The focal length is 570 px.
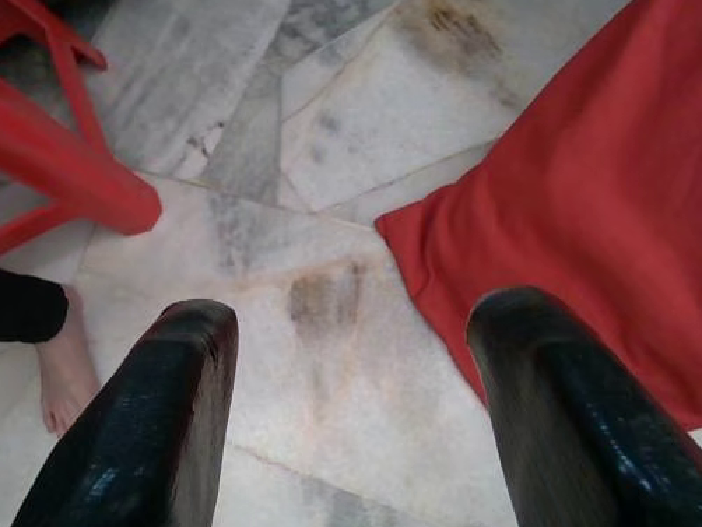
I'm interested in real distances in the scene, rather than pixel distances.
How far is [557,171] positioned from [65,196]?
0.542 m

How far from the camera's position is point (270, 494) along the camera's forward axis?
666mm

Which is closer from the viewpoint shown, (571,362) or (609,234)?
(571,362)

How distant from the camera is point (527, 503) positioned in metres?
0.082

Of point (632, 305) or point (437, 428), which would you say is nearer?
point (632, 305)

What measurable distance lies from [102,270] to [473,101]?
559 mm

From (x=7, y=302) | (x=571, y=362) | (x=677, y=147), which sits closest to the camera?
(x=571, y=362)

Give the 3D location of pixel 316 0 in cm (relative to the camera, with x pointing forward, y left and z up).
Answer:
(83.7, 5.2, 38.4)

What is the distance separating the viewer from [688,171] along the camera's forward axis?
0.455 metres

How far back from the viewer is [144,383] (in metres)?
0.066

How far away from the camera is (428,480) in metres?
0.646

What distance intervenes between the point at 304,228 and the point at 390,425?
0.904ft

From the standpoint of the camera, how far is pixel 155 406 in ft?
0.204

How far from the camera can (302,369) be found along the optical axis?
70.1 cm

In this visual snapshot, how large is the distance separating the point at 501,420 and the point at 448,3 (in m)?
0.823

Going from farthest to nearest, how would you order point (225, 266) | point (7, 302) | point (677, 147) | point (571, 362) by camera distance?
1. point (225, 266)
2. point (7, 302)
3. point (677, 147)
4. point (571, 362)

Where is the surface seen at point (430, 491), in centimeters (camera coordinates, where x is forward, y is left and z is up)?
(64.3, -9.0, -26.2)

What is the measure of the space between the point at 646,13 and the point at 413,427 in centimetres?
46.8

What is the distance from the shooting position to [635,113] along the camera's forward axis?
48.4 centimetres

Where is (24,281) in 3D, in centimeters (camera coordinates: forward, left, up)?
(64.5, 38.8, -2.1)

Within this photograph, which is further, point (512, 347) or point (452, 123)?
point (452, 123)

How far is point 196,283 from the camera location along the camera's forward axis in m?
0.752

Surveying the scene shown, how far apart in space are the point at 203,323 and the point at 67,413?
29.15 inches
